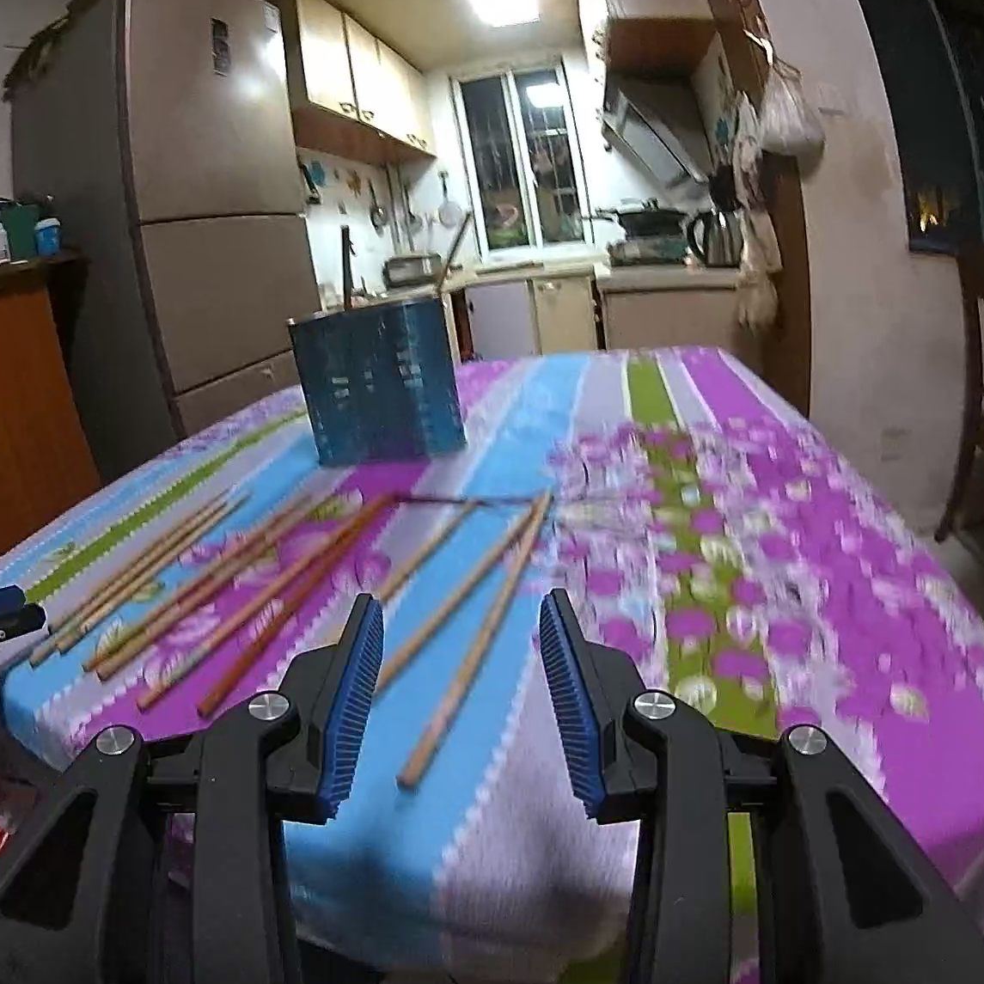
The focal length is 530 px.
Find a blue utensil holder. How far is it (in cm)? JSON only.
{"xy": [376, 372], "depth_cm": 44.0}
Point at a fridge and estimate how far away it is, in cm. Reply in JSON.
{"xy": [152, 124], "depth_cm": 75.3}
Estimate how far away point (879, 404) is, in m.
1.150
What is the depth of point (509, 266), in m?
3.192
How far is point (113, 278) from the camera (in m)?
0.860
